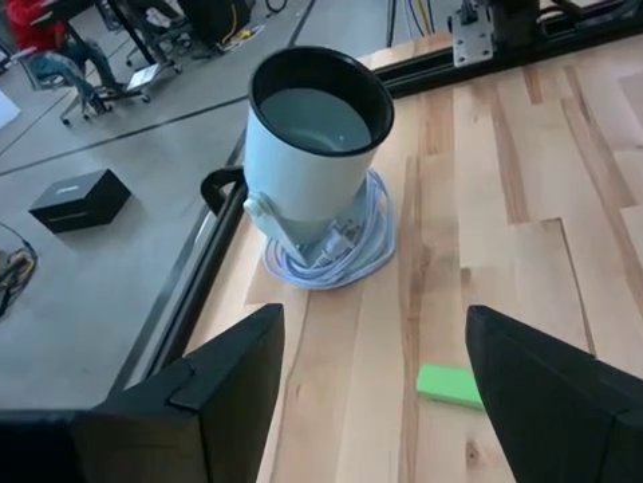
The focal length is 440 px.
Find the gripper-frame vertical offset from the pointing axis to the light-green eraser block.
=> Down: 143 mm
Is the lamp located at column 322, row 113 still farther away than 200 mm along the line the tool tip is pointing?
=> Yes
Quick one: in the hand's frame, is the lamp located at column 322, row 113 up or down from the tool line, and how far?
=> Up: 34 mm
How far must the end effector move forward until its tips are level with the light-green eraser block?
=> Around 161 mm
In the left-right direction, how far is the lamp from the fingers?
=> Left: 24 mm
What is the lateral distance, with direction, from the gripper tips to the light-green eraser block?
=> Right: 68 mm
